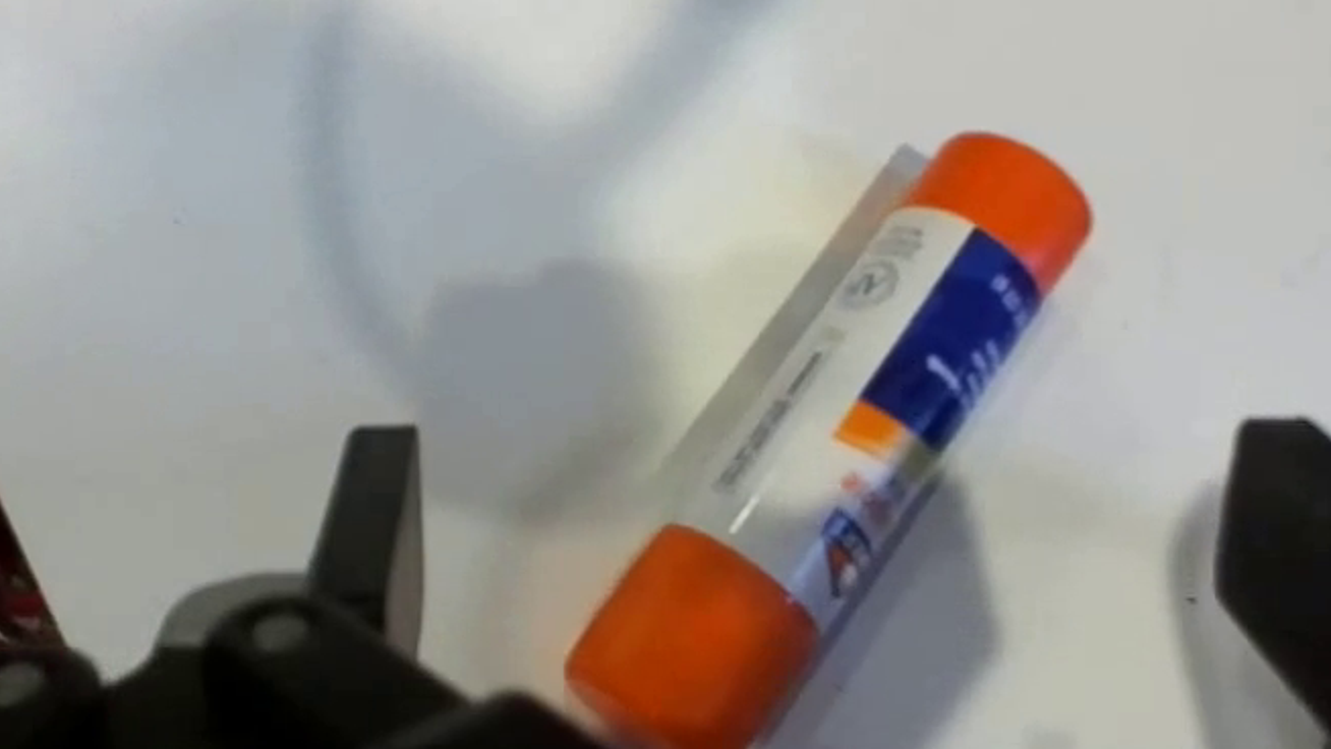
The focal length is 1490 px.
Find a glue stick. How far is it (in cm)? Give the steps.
Pixel: (743, 583)
Endpoints: (760, 393), (914, 503)
Size in pixels = sqrt((914 - 760)**2 + (503 - 393)**2) = 189 px
Actual size ~ 2.7 cm
Depth = focal length * actual size / size in pixels = 1490 * 2.7 / 189 = 21.3 cm
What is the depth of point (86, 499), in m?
0.218
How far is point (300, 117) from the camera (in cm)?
23.6
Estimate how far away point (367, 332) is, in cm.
23.0
